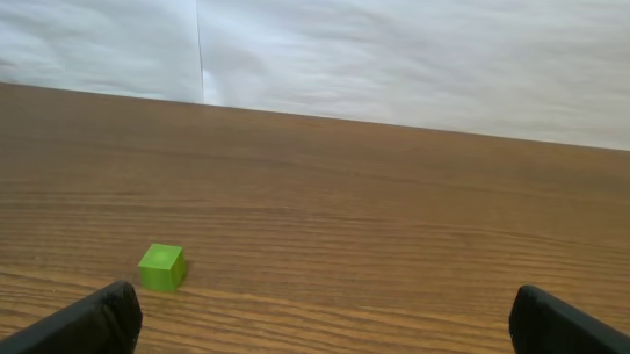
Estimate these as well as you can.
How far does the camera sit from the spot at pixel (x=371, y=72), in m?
That's 0.583 m.
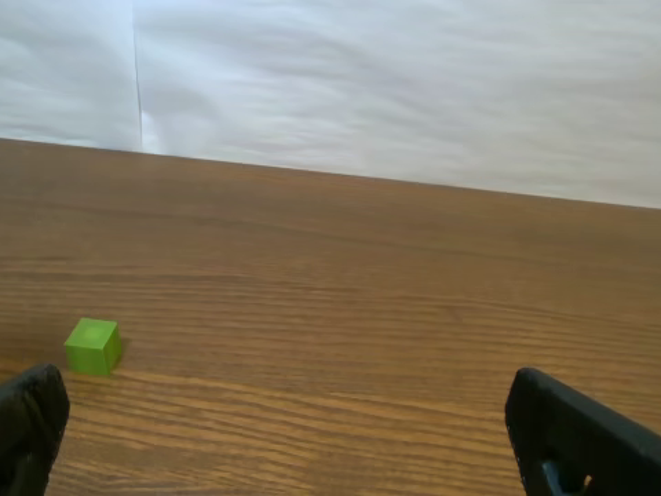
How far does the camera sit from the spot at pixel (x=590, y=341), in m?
That's 0.401 m.
